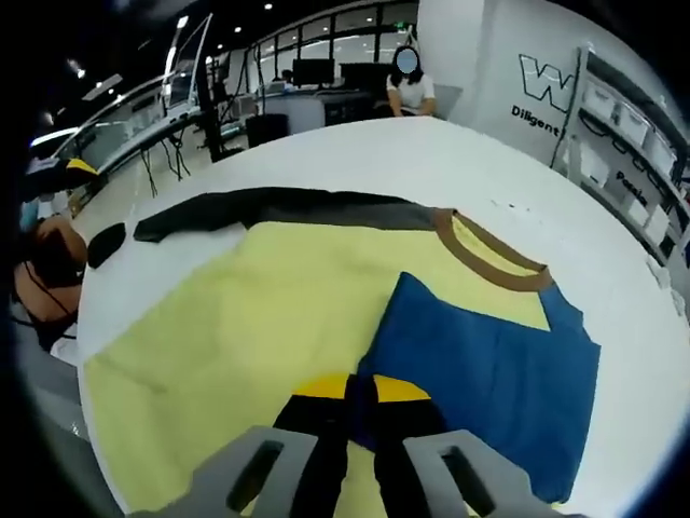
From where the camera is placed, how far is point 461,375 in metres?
0.118

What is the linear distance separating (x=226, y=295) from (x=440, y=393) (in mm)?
160

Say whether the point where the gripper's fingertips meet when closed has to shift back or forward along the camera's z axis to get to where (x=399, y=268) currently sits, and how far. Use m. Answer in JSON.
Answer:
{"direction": "forward", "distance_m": 0.051}

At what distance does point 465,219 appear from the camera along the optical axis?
222 millimetres

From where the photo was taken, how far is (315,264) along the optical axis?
0.576 ft

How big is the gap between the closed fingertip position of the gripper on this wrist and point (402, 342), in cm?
2.0

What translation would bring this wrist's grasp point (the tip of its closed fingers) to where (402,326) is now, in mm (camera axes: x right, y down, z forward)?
(17, -20, 10)

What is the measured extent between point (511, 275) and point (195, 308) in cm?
27.0

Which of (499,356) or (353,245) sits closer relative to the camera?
(499,356)

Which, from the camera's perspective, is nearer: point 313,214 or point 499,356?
point 499,356

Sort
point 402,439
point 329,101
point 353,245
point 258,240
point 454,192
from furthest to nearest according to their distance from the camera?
1. point 329,101
2. point 454,192
3. point 353,245
4. point 258,240
5. point 402,439

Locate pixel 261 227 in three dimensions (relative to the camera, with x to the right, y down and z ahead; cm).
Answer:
(-8.1, -3.7, 17.8)

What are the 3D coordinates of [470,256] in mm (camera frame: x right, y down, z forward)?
(102, -13, 188)

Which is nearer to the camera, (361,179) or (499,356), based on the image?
(499,356)

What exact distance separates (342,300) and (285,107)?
2406 mm

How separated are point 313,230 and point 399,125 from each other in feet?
1.834

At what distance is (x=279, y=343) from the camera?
0.432 feet

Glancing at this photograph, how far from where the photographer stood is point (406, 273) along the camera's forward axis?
161 mm

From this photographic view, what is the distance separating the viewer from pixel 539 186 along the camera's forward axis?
14.53 inches

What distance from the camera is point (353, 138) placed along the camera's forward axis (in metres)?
0.430

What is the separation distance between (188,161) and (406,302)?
417.1 cm

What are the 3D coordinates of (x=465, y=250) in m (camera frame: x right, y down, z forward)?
(0.099, -0.018, 0.193)

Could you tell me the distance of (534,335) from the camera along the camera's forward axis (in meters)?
0.134

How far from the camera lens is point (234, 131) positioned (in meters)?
2.862

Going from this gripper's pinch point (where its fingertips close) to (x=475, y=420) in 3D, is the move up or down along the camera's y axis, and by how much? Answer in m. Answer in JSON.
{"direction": "down", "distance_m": 0.031}

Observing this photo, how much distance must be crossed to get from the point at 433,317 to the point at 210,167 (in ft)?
1.523

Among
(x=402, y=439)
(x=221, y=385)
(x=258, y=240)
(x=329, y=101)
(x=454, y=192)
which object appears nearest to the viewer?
(x=402, y=439)
